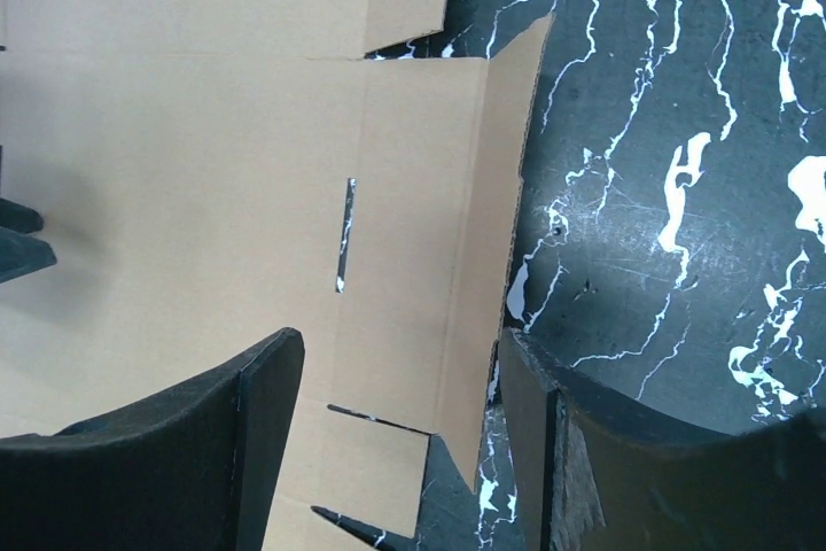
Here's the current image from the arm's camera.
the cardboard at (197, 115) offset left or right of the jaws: 12 centimetres to the left
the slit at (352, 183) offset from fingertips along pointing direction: 12 centimetres
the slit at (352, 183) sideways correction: 3 centimetres to the left
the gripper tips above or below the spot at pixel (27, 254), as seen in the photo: below
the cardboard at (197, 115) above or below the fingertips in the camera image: above
